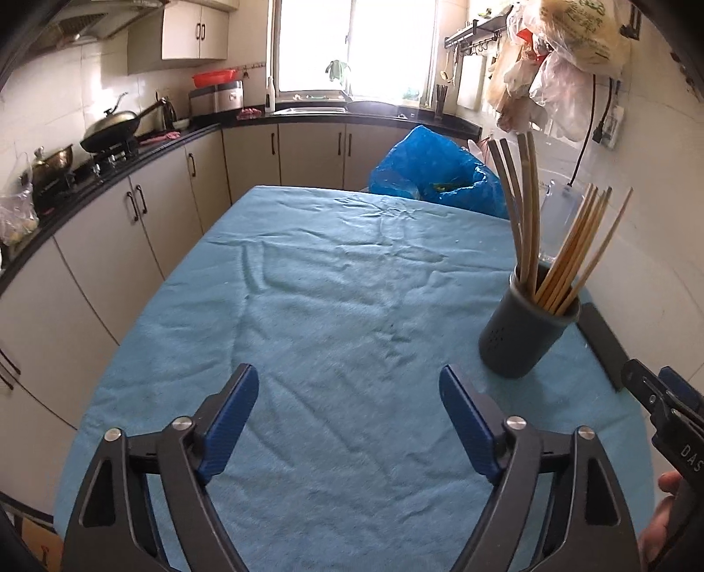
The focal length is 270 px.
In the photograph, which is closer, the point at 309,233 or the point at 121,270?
the point at 309,233

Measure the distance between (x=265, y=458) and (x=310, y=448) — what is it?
38 mm

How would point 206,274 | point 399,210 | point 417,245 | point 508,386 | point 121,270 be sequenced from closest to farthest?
1. point 508,386
2. point 206,274
3. point 417,245
4. point 399,210
5. point 121,270

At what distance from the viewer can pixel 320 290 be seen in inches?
12.68

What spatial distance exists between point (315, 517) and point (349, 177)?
149.8 cm

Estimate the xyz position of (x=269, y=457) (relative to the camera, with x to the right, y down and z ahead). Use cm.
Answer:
(-6.3, 12.9, 18.0)

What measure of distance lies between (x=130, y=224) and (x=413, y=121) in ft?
4.560

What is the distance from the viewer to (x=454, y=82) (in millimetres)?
1220

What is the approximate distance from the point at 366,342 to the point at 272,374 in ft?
0.322

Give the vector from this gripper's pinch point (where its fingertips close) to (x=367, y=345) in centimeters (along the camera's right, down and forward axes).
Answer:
(1.8, 1.6, 13.9)

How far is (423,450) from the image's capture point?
0.630ft

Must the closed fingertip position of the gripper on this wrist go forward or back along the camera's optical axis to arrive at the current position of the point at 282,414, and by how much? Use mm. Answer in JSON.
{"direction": "forward", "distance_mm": 78}

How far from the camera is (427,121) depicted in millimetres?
1297

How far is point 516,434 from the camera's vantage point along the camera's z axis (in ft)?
0.206

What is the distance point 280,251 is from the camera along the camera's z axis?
37.3cm

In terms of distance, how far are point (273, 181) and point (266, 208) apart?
1.144 meters

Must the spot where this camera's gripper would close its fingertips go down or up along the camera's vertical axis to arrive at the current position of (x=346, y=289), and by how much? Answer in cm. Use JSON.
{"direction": "up", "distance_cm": 4.1}

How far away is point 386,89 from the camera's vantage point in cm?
150.6

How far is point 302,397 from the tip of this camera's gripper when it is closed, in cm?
11.5

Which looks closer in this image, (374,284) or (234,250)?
(374,284)

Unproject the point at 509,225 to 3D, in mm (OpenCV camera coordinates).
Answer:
(352, -151, 508)

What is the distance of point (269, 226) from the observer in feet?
1.383

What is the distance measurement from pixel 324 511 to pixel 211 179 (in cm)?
157.3

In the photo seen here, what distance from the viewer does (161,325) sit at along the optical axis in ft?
0.847

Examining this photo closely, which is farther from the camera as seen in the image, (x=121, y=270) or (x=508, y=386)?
(x=121, y=270)

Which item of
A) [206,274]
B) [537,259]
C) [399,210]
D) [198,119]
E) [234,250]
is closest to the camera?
[537,259]

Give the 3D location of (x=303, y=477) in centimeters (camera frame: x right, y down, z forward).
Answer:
(-3.5, 14.0, 17.1)
